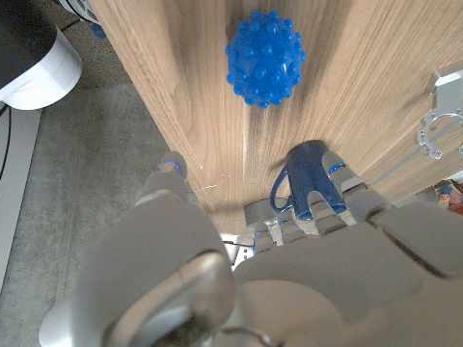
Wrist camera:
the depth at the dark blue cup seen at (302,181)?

32.3 cm

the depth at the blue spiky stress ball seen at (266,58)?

14.7 cm

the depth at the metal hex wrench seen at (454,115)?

24.9 cm

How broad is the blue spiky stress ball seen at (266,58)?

5.7 cm

